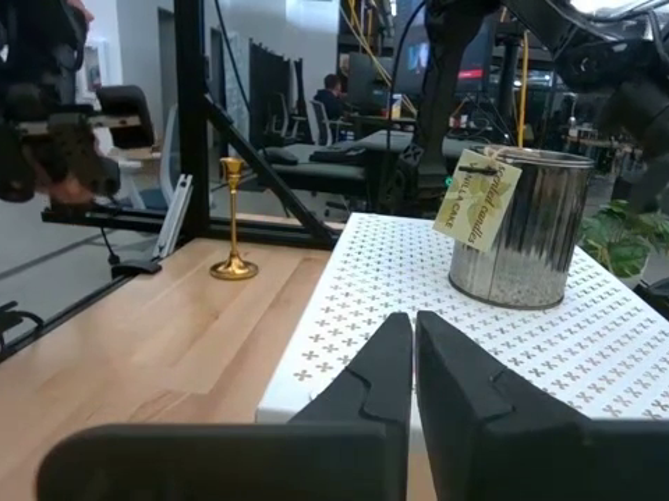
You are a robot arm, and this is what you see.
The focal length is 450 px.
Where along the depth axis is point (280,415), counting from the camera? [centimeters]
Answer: Roughly 16.9 centimeters
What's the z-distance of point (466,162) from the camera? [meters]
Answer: Roughly 0.251 meters
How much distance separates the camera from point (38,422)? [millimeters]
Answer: Roughly 362 millimeters
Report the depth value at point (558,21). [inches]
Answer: Roughly 18.3 inches
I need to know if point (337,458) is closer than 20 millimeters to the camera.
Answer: No
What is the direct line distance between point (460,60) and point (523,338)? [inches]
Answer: Roughly 21.0 inches
